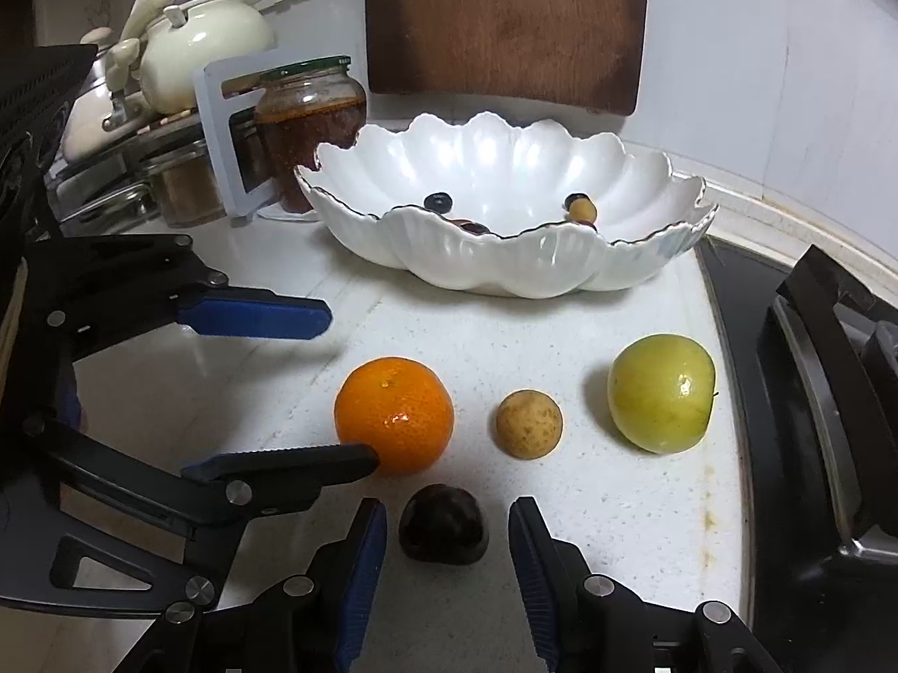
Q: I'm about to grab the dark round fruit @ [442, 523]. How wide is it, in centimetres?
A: ~3 cm
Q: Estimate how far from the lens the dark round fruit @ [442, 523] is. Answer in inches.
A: ~5 in
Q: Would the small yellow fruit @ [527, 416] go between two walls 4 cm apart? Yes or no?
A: Yes
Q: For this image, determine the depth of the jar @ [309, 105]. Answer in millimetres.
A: ~259 mm
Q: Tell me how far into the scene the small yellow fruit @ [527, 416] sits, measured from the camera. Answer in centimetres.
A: ~15 cm
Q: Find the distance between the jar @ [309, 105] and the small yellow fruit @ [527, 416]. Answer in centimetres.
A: ~31 cm
